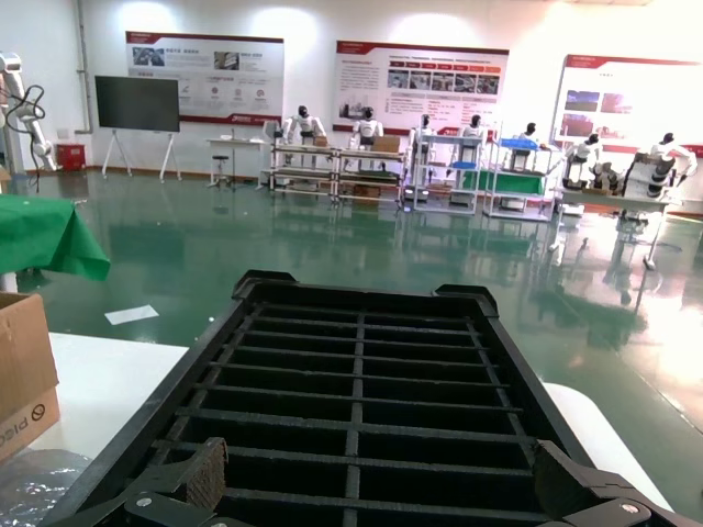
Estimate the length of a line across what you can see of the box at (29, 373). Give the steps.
Actual size ~ 16.9 cm
Edges: (29, 295), (29, 443)
Size in the image = 443 - 295 = 148 px
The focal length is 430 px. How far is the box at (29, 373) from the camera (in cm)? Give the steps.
Depth = focal length * actual size / size in the image = 430 * 16.9 / 148 = 49.1 cm
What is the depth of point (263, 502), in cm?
28.1
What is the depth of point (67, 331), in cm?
222.8
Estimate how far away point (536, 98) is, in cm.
595.7
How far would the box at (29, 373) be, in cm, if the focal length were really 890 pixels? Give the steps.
Depth = focal length * actual size / size in the image = 890 * 16.9 / 148 = 101.6 cm
